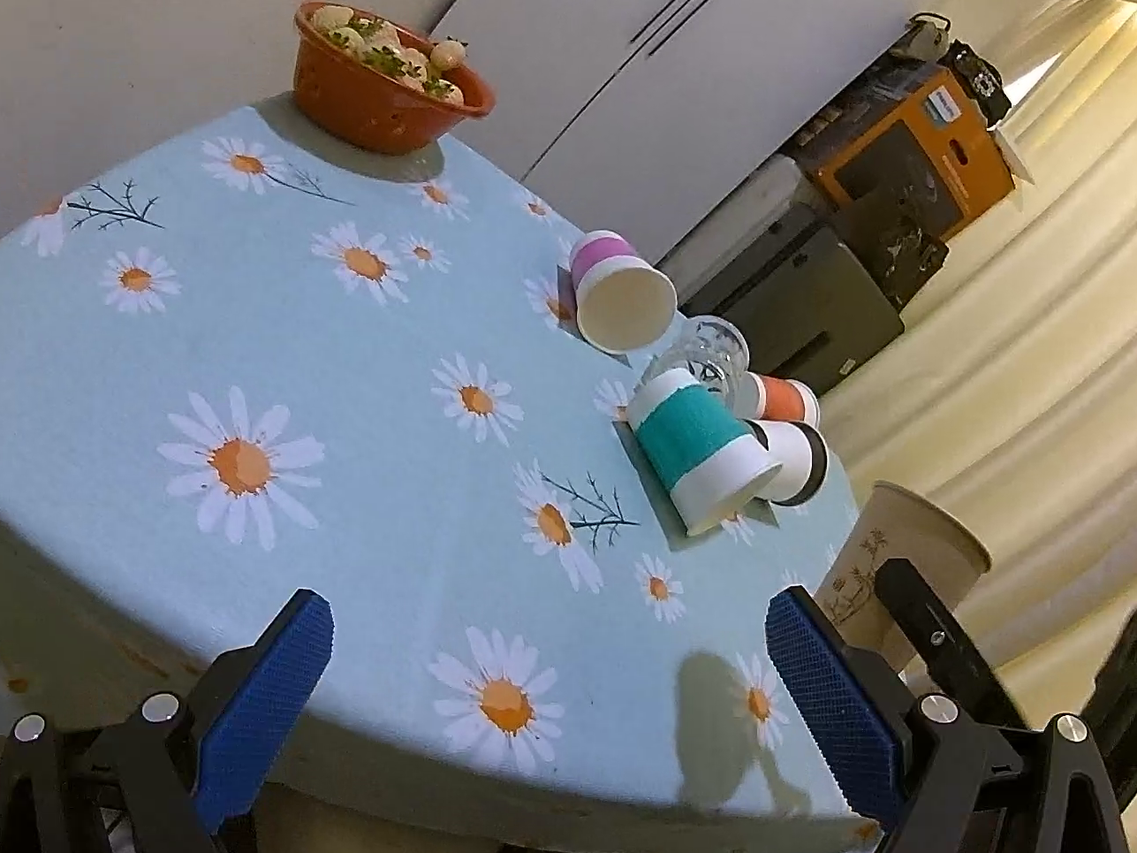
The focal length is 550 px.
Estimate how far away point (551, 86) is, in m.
1.329
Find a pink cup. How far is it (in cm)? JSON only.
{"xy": [626, 304], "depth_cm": 38.3}
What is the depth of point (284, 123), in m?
0.311
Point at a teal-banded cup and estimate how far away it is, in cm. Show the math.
Position in the image: (709, 463)
Opposite edges: (658, 475), (731, 414)
Size in pixels = √((731 − 658)² + (475 − 414)²) = 95 px
Physical size ≈ 5.9 cm
Depth = focal length × physical size ÷ size in pixels = 550 × 5.9 ÷ 95 = 34.2 cm
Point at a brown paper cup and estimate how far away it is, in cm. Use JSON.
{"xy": [901, 523], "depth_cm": 18.5}
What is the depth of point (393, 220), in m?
0.329
